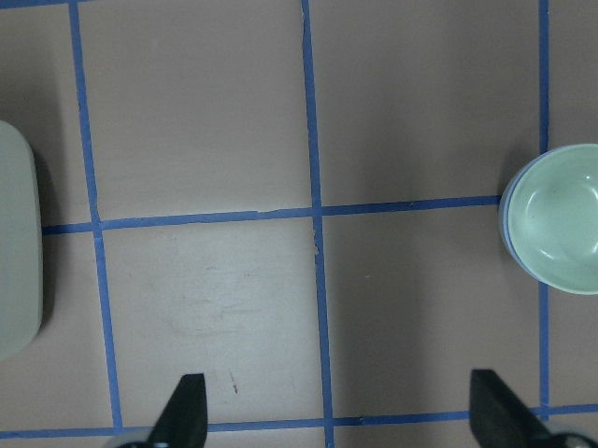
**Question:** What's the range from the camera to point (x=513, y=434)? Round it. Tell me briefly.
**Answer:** Approximately 4 in.

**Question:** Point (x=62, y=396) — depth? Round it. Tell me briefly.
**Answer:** Its depth is about 19 in.

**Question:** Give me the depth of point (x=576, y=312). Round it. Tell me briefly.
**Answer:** Close to 18 in.

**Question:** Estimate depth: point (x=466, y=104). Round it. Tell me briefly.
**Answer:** Its depth is about 18 in.

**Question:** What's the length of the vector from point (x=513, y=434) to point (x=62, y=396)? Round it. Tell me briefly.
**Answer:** Estimated: 20 in.

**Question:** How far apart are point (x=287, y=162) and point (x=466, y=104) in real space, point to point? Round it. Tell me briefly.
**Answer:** My estimate is 8 in.

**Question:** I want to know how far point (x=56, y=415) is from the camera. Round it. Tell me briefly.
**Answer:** It's 19 in away.

